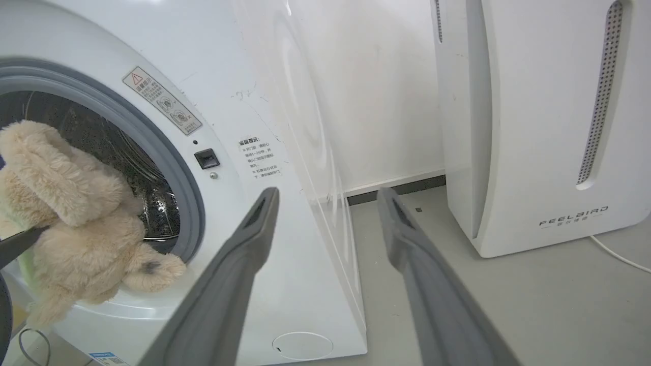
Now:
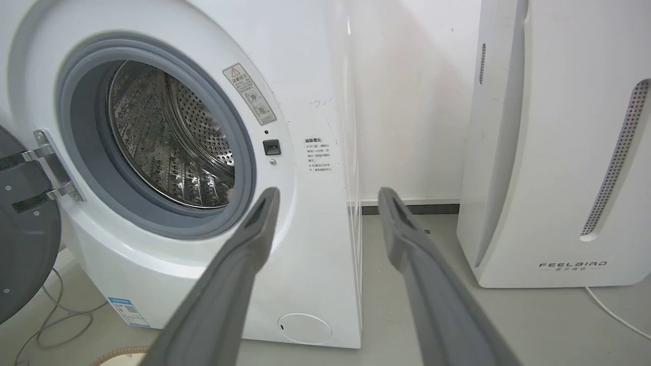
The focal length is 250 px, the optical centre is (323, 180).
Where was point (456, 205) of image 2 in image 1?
[442, 176]
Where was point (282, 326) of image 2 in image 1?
[278, 348]
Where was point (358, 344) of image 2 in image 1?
[363, 349]
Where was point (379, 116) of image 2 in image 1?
[344, 99]
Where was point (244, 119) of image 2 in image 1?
[165, 132]
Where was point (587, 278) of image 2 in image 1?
[591, 226]
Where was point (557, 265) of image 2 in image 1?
[558, 220]
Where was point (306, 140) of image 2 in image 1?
[240, 143]
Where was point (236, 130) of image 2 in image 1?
[160, 147]
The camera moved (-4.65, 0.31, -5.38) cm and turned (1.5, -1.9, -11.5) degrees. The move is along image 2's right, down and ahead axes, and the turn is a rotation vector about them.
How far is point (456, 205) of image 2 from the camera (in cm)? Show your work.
Same point in image 1: (442, 176)
Lens distortion: small
With the camera's turn undone = (442, 176) rotated by (-1.5, 1.9, 11.5) degrees = (450, 208)
Parallax in x = 450 − 456 = -6 px, too small to triangulate
Depth ≈ 88.9 cm
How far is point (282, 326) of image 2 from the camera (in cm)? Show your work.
Same point in image 1: (278, 348)
Lens distortion: small
With the camera's turn undone = (278, 348) rotated by (-1.5, 1.9, 11.5) degrees = (252, 345)
Parallax in x = 252 − 282 = -30 px
Pixels from centre = 252 − 323 = -71 px
Depth = (focal length × move right − pixels from centre × move ahead) / parallax = (250 × (-4.65) − (-71) × (-5.38)) / (-30) = (-1162.5 − 381.98) / (-30) = -1544.48 / (-30) = 51.5 cm
